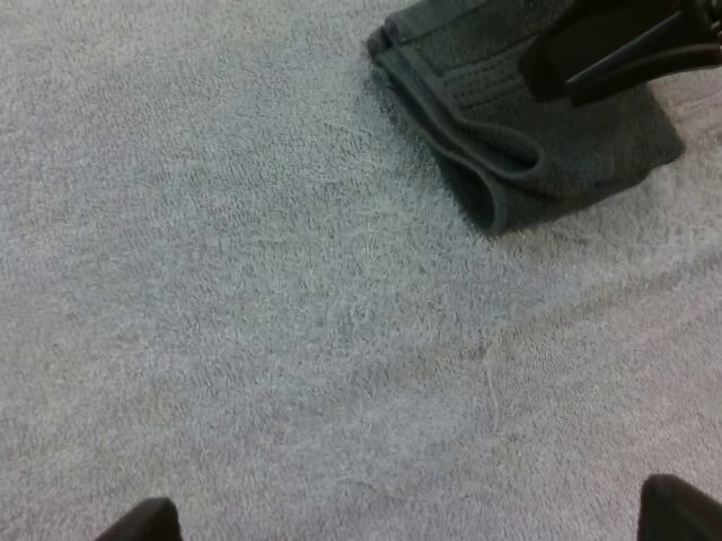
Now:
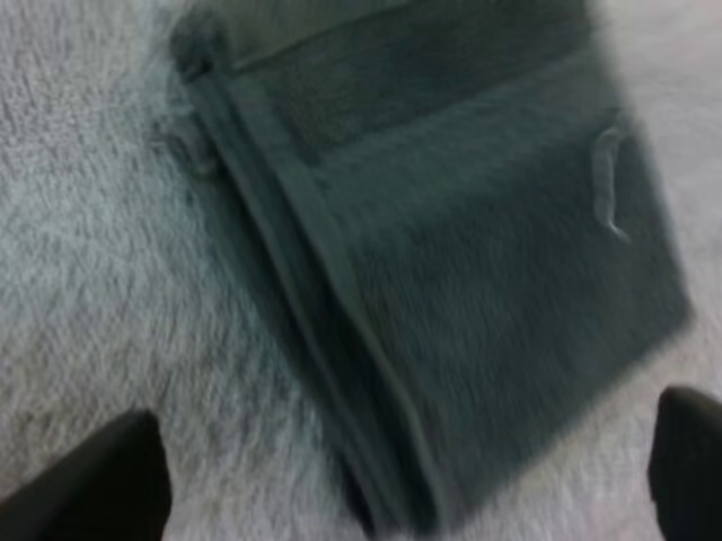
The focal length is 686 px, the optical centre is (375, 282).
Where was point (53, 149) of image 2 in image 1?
[325, 94]
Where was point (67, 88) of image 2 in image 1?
[328, 72]
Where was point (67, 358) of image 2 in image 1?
[339, 167]
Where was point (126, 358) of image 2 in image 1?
[362, 168]
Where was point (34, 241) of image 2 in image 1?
[321, 126]
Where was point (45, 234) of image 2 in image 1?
[325, 124]
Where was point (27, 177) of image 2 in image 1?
[317, 104]
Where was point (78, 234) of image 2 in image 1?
[338, 123]
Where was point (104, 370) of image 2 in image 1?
[354, 171]
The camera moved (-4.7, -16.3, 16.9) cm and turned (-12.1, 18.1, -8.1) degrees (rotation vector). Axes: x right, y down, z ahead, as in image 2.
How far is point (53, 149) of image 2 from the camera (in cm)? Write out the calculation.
Same point in image 1: (325, 94)
Lens distortion: small
Without the rotation = (325, 94) rotated by (12.1, -18.1, 8.1) degrees = (123, -119)
Disparity in y = -119 - 149 = -268 px
Pixels from centre = -119 - 282 = -401 px
Depth = (focal length · move down - pixels from centre · move ahead) / disparity = (686 · (-16.3) - (-401) · 16.9) / (-268) = (-11181.8 - (-6776.9)) / (-268) = -4404.9 / (-268) = 16.4 cm
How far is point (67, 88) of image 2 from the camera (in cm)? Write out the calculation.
Same point in image 1: (328, 72)
Lens distortion: small
Without the rotation = (328, 72) rotated by (12.1, -18.1, 8.1) degrees = (129, -146)
Disparity in y = -146 - 88 = -234 px
Pixels from centre = -146 - 282 = -428 px
Depth = (focal length · move down - pixels from centre · move ahead) / disparity = (686 · (-16.3) - (-428) · 16.9) / (-234) = (-11181.8 - (-7233.2)) / (-234) = -3948.6 / (-234) = 16.9 cm
